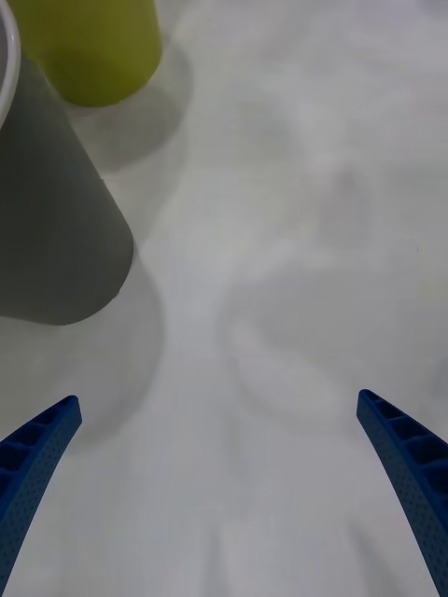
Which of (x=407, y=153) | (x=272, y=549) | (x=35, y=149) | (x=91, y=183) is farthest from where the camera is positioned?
(x=407, y=153)

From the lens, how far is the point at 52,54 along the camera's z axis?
0.39 m

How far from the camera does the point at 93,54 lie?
1.285 feet

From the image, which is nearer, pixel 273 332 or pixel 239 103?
pixel 273 332

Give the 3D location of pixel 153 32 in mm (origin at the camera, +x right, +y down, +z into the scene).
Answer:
(-82, -320, 433)

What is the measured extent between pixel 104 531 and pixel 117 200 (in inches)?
13.31

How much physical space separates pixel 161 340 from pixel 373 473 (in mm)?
227

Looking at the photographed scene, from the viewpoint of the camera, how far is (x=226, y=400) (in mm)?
346

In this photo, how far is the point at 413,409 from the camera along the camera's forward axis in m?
0.32

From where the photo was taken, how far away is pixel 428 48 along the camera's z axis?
0.42 m

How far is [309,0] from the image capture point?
46.1cm

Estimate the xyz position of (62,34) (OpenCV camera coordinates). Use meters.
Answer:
(-0.161, -0.266, 0.364)

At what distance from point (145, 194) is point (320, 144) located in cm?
20.4

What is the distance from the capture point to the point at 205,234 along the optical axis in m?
0.39

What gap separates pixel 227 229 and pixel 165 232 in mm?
68

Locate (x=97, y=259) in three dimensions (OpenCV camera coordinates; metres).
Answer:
(-0.110, -0.036, 0.322)

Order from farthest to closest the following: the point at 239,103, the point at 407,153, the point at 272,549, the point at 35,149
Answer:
the point at 239,103 > the point at 407,153 > the point at 272,549 > the point at 35,149

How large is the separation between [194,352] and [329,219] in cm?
19.3

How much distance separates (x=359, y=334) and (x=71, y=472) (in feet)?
1.00

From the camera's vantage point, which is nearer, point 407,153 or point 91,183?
point 91,183

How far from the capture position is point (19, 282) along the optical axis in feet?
0.84

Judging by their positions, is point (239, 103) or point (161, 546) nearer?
point (161, 546)

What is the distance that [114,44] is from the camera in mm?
391
